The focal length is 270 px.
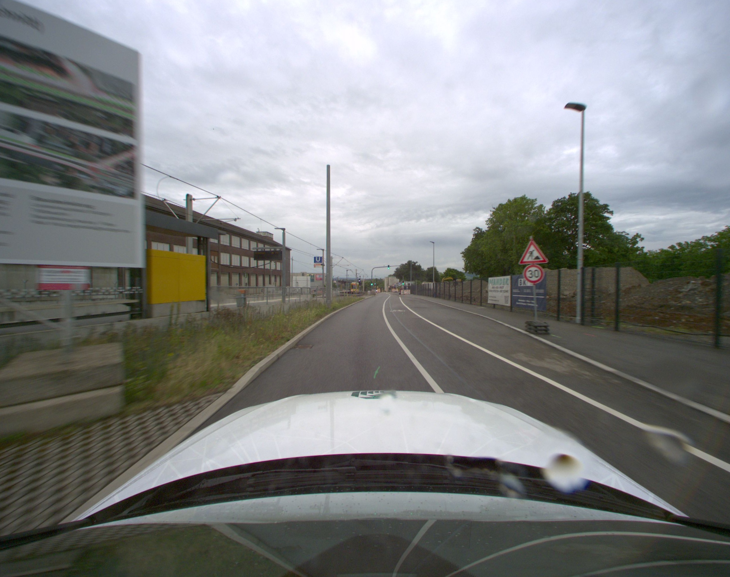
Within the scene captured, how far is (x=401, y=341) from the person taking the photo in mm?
7669

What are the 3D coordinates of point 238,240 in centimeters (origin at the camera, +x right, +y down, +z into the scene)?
(-3200, -1103, 6631)

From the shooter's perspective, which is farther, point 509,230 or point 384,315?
point 509,230

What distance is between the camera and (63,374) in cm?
316

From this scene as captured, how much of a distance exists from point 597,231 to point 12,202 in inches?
3042

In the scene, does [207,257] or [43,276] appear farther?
[207,257]

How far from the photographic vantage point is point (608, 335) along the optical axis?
24.8 feet

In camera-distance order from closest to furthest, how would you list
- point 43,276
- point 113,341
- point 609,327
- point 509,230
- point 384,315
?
point 43,276, point 113,341, point 609,327, point 384,315, point 509,230

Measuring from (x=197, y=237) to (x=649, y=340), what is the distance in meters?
13.9

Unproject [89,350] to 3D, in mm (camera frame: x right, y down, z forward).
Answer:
(-4076, 906, 3968)

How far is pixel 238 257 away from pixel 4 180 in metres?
69.8

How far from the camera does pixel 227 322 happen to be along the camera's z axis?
9.08 metres

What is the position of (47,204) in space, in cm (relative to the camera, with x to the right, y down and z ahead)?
(-394, -98, 333)

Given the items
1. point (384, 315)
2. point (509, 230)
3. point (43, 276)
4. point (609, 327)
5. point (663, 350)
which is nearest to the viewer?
point (43, 276)

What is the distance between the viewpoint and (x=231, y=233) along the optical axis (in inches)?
2519

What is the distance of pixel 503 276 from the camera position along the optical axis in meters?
16.6

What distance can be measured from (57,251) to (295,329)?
678 centimetres

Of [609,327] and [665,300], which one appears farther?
[665,300]

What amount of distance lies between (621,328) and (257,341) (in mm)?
10652

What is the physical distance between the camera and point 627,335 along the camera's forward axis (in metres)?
7.46

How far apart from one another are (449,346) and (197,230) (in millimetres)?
9070

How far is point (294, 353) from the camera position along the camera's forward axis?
670cm

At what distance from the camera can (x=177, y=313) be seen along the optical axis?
28.5 ft
